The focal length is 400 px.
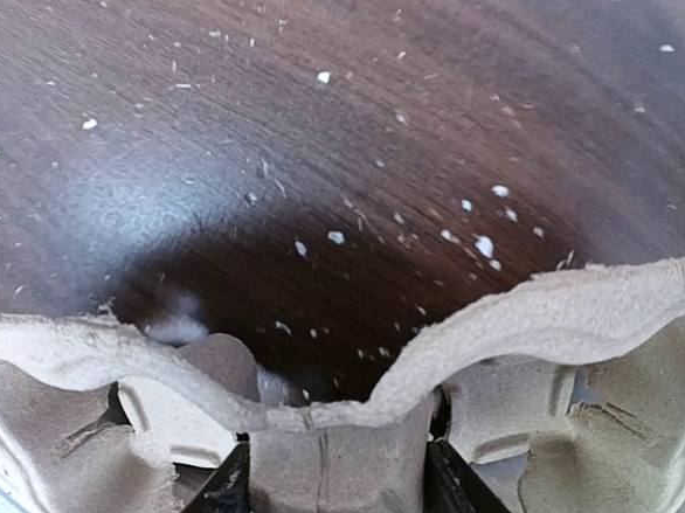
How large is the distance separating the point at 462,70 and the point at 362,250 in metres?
0.05

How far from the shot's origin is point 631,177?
0.312 ft

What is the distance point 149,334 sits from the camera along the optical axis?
0.376 ft

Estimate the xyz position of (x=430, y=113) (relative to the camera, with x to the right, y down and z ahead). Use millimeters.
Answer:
(23, -36, 95)

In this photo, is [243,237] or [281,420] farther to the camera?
[243,237]

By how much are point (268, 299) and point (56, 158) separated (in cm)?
8.3

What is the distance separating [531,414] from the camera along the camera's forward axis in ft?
0.36

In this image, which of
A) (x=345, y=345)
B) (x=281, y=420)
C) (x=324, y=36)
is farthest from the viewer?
(x=345, y=345)

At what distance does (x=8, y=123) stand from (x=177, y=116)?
2.85 inches

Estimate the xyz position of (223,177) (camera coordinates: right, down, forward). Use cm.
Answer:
(-3.2, -2.1, 10.1)

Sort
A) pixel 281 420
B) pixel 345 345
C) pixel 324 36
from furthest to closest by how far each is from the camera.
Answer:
1. pixel 345 345
2. pixel 324 36
3. pixel 281 420

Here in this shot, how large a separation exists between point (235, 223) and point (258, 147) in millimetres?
21

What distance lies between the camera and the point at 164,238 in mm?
106

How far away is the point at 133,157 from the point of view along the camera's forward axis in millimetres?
101

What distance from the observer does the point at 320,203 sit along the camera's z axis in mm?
102

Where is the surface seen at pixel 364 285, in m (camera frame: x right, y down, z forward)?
(0.006, 0.008, 0.107)

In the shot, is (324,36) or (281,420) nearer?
(281,420)

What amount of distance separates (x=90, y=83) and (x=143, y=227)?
49 millimetres

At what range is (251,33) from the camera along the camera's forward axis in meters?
0.09

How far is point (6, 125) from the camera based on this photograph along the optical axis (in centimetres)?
9.9

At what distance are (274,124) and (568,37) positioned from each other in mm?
86

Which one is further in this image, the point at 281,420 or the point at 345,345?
the point at 345,345

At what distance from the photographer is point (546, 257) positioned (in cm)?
10.2
